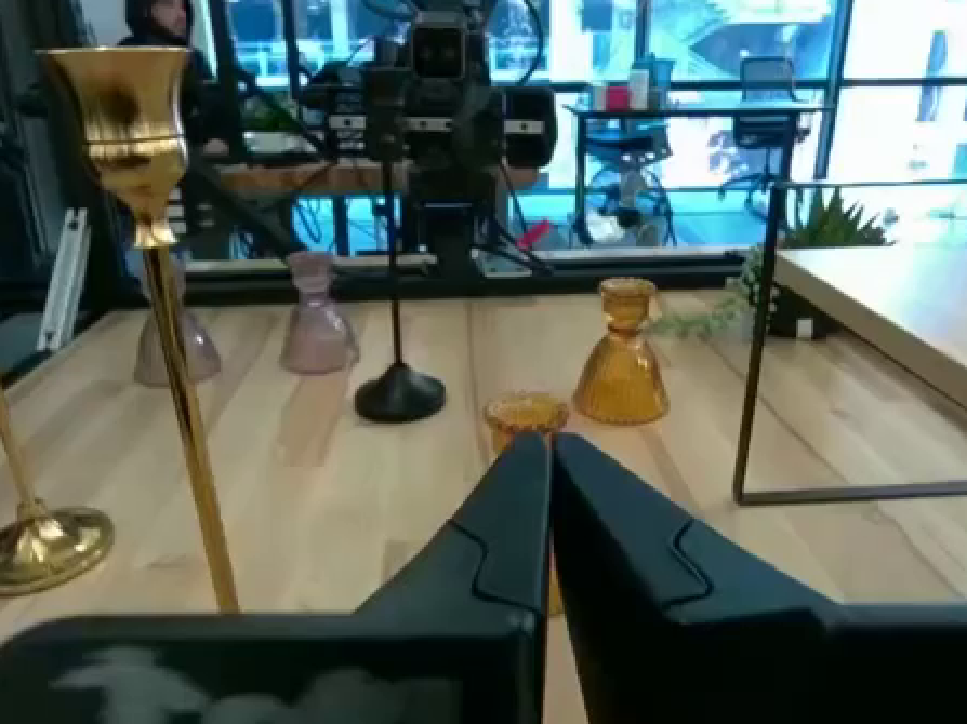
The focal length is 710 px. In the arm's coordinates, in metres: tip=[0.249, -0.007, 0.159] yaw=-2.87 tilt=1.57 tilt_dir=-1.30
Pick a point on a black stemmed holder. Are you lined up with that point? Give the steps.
Black stemmed holder: pixel (403, 396)
Spot straight below the gripper: below the image
Error right in the image ~ -0.083 m
Error up in the image ~ 0.365 m
Image right, in the arm's axes = (cos(yaw), sin(yaw)) = (cos(-2.87), sin(-2.87)) = (-0.963, -0.268)
Image up, in the arm's axes = (-sin(yaw), cos(yaw)) = (0.268, -0.963)
Move = error right * image right + error up * image up = -0.083 * (-0.963, -0.268) + 0.365 * (0.268, -0.963) = (0.178, -0.329) m
Target = tip + move = (0.249, -0.007) + (0.178, -0.329) = (0.427, -0.336) m
Distance to move = sqrt(0.178**2 + (-0.329)**2) = 0.374 m
Lined up (within 0.02 m)? 0.374 >= 0.02, so no
